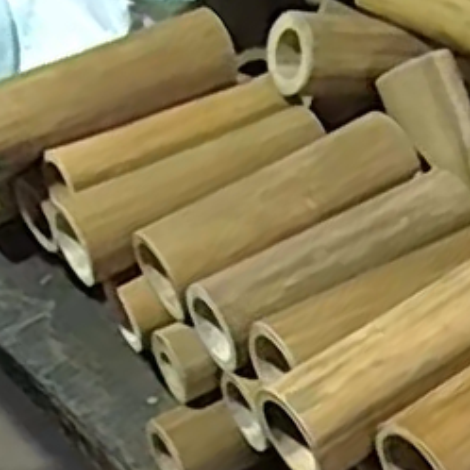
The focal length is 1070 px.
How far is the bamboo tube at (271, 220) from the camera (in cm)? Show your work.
Endpoints: (148, 281), (398, 124)
True size ≈ 18.2 cm
Size in the image = √((398 - 148)² + (281 - 124)²) = 295 px
Depth = focal length × true size / size in the image = 1070 × 18.2 / 295 = 66.0 cm
